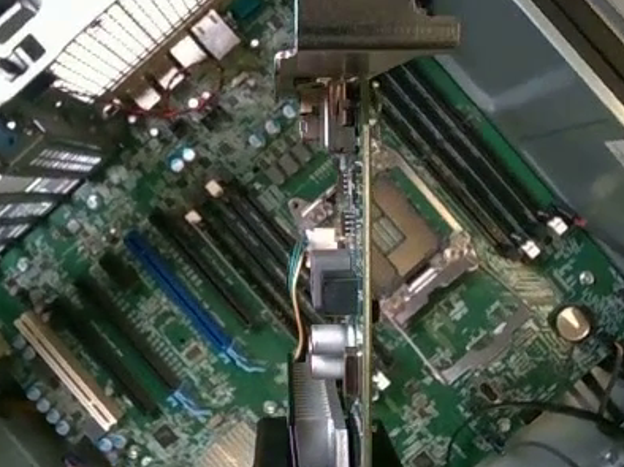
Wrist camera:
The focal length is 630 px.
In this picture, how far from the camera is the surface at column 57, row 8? ~8.6 inches
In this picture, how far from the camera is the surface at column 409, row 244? ~14.8 inches
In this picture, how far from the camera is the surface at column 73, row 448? ~15.1 inches
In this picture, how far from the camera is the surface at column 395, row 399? ~15.1 inches
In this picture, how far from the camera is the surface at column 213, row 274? ~14.6 inches
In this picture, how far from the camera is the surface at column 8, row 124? ~10.2 inches
